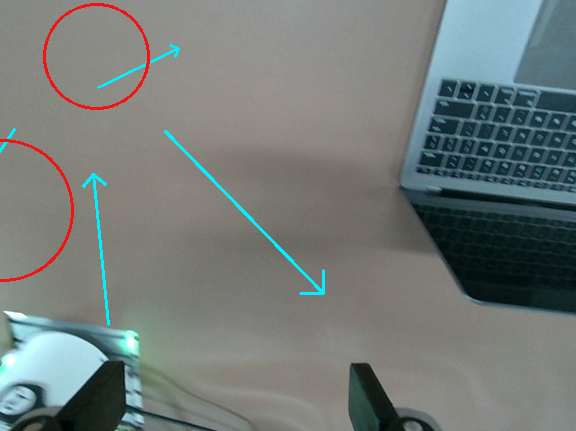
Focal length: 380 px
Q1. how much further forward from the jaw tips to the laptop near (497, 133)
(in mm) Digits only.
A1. 251

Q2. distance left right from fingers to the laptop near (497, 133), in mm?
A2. right by 258

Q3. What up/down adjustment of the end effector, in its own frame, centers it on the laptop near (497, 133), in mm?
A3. up by 139

